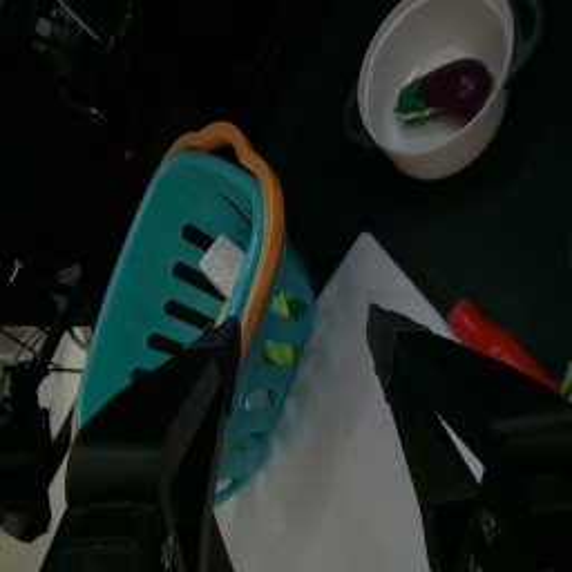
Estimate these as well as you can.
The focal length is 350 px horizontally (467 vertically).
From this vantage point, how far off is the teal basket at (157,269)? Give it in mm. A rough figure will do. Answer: It's 345 mm away.
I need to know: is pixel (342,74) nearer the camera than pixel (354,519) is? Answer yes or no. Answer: no
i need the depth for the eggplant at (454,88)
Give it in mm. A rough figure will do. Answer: The depth is 275 mm.
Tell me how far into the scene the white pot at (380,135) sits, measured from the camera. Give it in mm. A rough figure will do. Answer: The depth is 305 mm.
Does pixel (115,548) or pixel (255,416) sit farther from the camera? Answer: Farther: pixel (255,416)
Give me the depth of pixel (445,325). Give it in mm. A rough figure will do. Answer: Estimated at 273 mm.
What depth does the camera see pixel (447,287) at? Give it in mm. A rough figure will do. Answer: Roughly 279 mm from the viewpoint.
